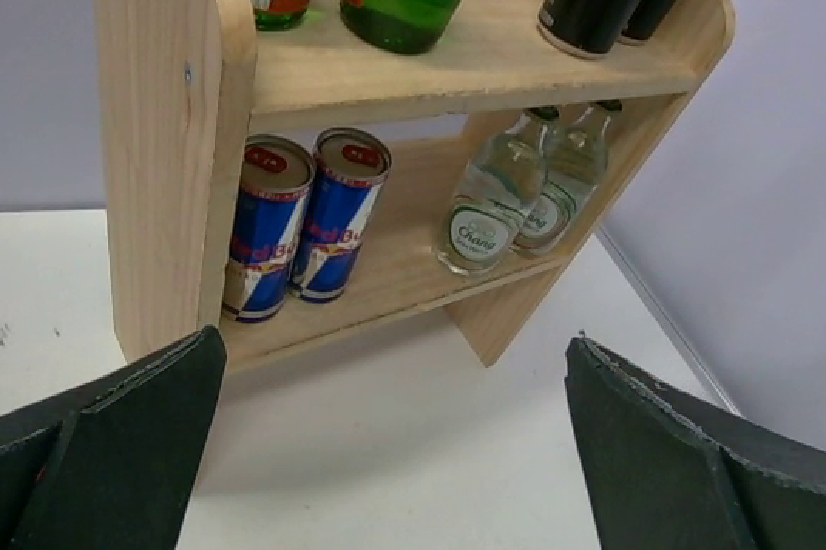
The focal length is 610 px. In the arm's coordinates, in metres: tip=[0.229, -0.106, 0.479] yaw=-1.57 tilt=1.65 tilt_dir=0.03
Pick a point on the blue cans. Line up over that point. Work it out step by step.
Blue cans: pixel (294, 223)
Spot straight below the gripper: below the image
Gap right in the image ≈ -0.027 m
Gap up in the image ≈ 0.193 m
Image right, in the arm's axes = (cos(yaw), sin(yaw)) = (cos(-1.57), sin(-1.57)) = (0.001, -1.000)
Image up, in the arm's axes = (-sin(yaw), cos(yaw)) = (1.000, 0.001)
Move = gap right × image right + gap up × image up = -0.027 × (0.001, -1.000) + 0.193 × (1.000, 0.001) = (0.193, 0.027) m
Goal = tip + move = (0.229, -0.106) + (0.193, 0.027) = (0.422, -0.079) m
Length of the move = √(0.193² + 0.027²) = 0.195 m
Already lined up (within 0.02 m)? 0.195 ≥ 0.02, so no
